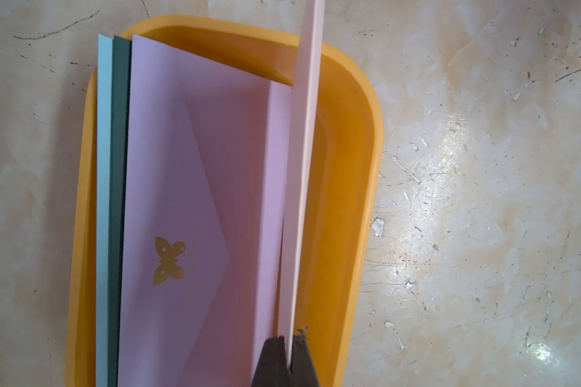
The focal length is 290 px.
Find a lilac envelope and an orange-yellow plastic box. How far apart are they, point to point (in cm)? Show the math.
Lilac envelope: pixel (174, 256), depth ~ 16.3 cm
Orange-yellow plastic box: pixel (324, 251), depth ~ 21.4 cm
Offset across the image ~ 9.4 cm
Depth offset = 21.4 - 16.3 = 5.1 cm
Total distance = sqrt(offset across the image**2 + depth offset**2) = sqrt(9.4**2 + 5.1**2) = 10.7 cm
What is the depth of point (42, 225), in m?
0.221
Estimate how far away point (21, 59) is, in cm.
20.9
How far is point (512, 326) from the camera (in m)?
0.249
